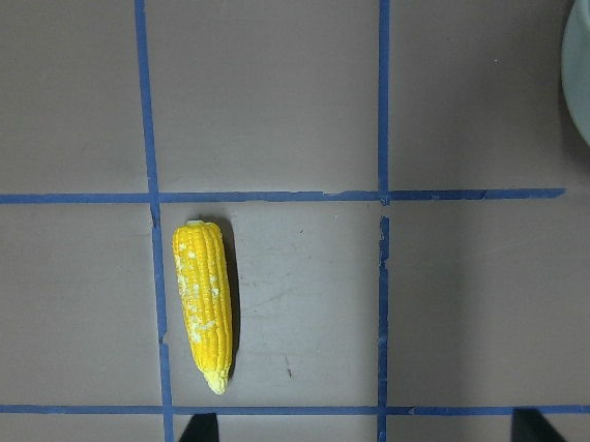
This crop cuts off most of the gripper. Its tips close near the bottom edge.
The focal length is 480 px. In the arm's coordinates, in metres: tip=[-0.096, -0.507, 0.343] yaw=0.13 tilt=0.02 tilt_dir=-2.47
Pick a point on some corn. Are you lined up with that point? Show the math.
Corn: at (200, 259)
Going straight down, the gripper lands at: (342, 264)
Error right in the picture ≈ -0.137 m
Error up in the picture ≈ 0.015 m
Picture right, in the arm's axes = (cos(yaw), sin(yaw)) = (cos(0.13), sin(0.13)) = (0.992, 0.130)
Picture up, in the arm's axes = (-sin(yaw), cos(yaw)) = (-0.130, 0.992)
Move = error right × picture right + error up × picture up = -0.137 × (0.992, 0.130) + 0.015 × (-0.130, 0.992) = (-0.138, -0.003) m
Target = tip + move = (-0.096, -0.507) + (-0.138, -0.003) = (-0.234, -0.510) m
Distance to move = √((-0.138)² + (-0.003)²) = 0.138 m
Lined up (within 0.02 m)? 0.138 ≥ 0.02, so no
